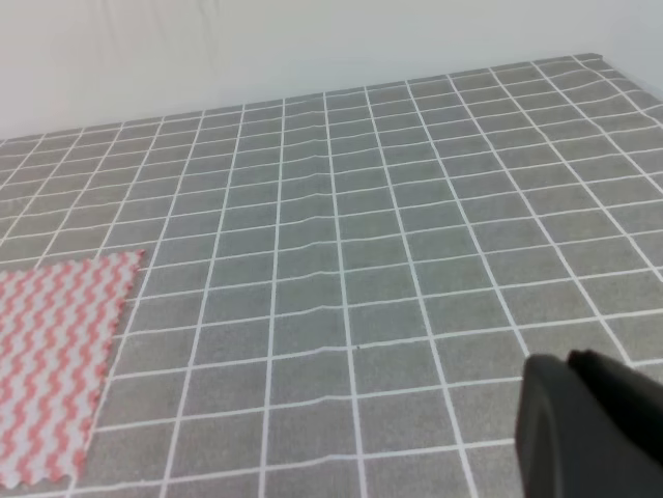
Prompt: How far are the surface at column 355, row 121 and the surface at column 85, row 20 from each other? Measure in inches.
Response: 11.4 in

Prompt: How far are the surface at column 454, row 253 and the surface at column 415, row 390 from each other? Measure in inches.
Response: 4.8 in

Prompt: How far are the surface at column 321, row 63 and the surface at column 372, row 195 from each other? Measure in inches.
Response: 9.6 in

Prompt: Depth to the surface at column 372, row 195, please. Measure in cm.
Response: 48.7 cm

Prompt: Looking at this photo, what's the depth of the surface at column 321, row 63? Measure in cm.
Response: 66.9 cm

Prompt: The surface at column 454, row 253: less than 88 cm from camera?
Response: Yes

